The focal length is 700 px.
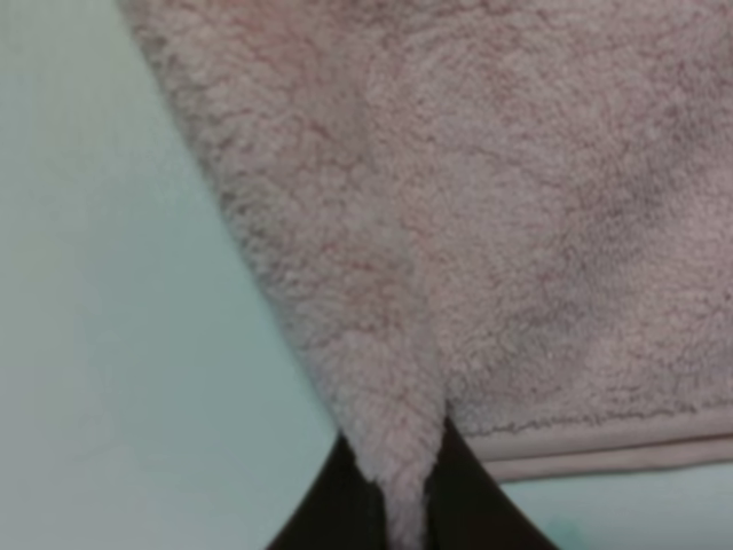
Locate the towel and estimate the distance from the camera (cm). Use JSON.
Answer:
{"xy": [550, 206], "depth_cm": 11.4}

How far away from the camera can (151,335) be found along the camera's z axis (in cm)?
12.7

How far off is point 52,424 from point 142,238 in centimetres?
3.8

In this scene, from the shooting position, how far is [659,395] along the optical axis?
0.121 meters

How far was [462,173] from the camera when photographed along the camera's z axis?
114 mm

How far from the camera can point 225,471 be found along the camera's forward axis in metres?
0.130

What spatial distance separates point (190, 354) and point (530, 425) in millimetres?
62

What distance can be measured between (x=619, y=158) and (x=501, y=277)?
26 mm

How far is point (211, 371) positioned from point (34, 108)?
0.055 metres

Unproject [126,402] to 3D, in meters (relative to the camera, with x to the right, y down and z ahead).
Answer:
(-0.044, 0.023, 0.128)

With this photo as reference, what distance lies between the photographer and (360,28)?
11.1cm

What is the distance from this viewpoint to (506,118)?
112mm

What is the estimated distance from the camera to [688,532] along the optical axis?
132 millimetres

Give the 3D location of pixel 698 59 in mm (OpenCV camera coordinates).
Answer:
(51, -34, 110)

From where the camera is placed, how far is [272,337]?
0.127 meters
